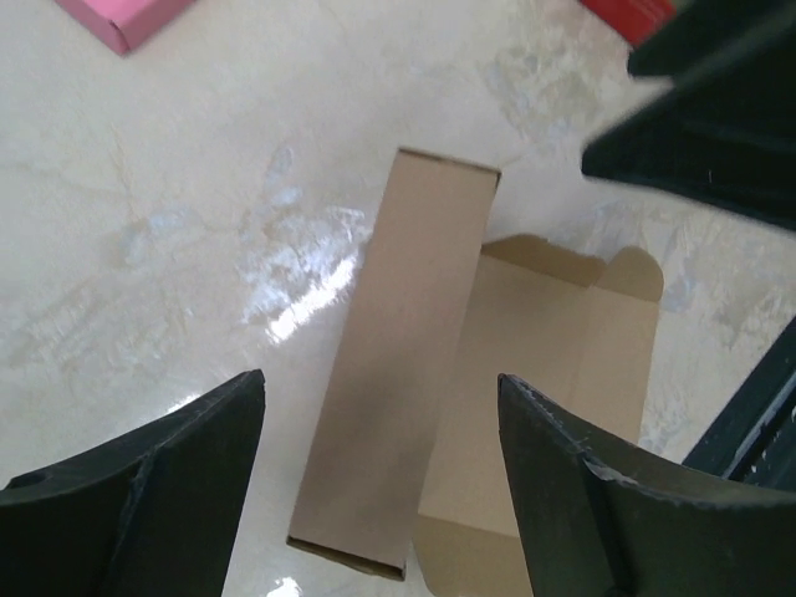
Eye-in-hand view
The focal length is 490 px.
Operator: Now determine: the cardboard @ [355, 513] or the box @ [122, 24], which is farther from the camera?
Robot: The box.
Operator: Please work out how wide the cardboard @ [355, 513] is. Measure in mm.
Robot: 49 mm.
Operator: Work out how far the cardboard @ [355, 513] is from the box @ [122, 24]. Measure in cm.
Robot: 29.6 cm.
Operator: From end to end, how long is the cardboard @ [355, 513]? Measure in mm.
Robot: 177 mm.
